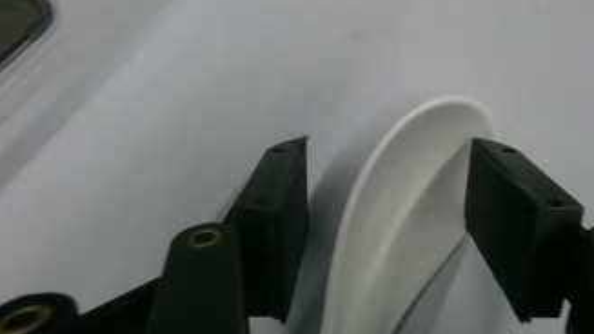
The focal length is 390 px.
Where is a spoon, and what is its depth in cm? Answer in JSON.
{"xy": [405, 227], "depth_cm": 9.1}
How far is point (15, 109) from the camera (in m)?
0.12
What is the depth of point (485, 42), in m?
0.14
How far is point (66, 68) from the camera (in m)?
0.13
